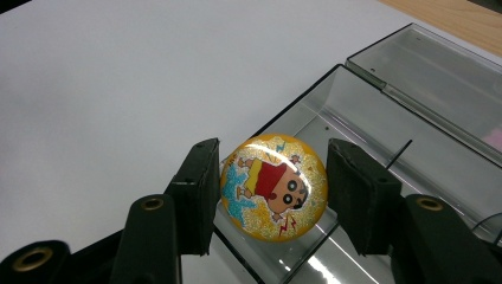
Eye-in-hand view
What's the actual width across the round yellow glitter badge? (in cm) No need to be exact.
4 cm
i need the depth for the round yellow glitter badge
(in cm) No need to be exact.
9 cm
